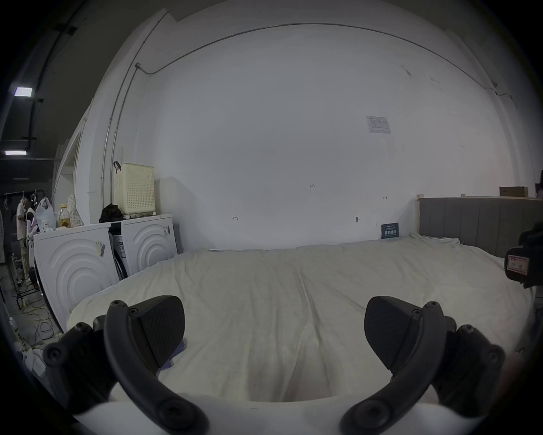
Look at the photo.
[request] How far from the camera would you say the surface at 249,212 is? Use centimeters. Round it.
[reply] 130 centimeters
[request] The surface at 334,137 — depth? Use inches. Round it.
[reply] 45 inches
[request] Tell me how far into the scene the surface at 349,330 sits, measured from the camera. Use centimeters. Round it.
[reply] 32 centimeters
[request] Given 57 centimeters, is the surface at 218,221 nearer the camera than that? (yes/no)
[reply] no
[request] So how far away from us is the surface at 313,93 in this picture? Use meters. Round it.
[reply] 1.11 meters
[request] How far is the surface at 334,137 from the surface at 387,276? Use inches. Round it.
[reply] 42 inches
